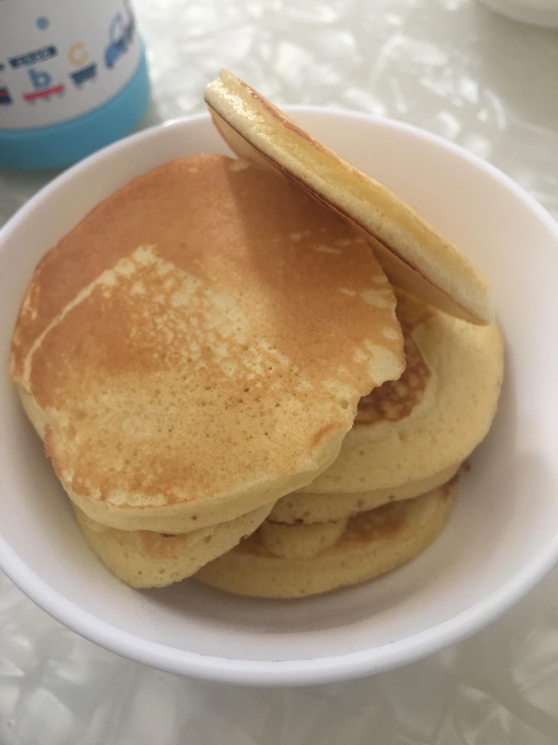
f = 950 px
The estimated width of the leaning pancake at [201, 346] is 3.7 inches.
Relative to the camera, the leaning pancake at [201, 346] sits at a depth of 9.2 inches.
